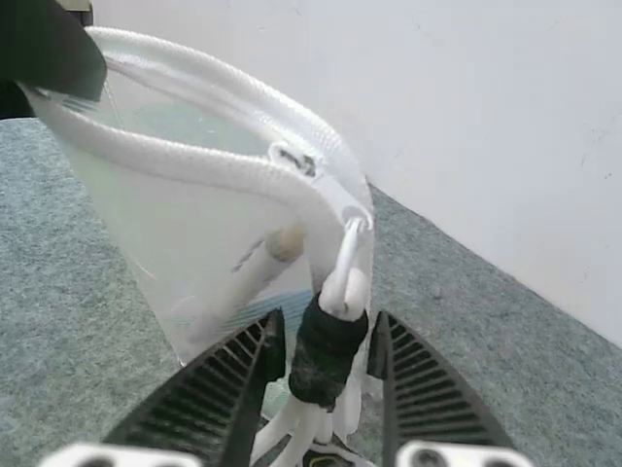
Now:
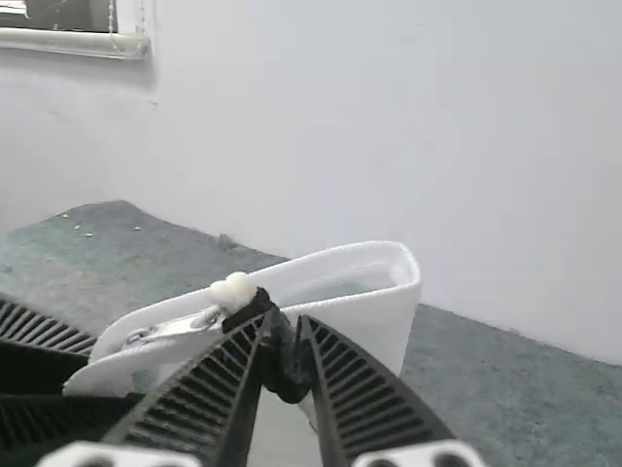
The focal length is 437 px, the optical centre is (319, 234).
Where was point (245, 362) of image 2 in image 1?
on the gripper
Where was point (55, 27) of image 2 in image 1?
out of view
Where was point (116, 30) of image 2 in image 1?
out of view
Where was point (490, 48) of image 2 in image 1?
out of view
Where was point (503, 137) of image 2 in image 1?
out of view
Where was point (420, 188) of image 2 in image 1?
out of view
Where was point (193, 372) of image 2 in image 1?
on the gripper
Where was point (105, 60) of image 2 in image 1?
out of view
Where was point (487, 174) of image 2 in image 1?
out of view
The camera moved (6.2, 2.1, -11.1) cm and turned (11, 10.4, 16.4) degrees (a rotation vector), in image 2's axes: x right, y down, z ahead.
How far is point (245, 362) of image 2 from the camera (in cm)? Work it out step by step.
Match in image 1: it moves with the camera, so can't triangulate
Depth ≈ 11.2 cm
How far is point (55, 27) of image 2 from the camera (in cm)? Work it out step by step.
Match in image 1: out of view, so can't triangulate
Depth ≈ 77.8 cm
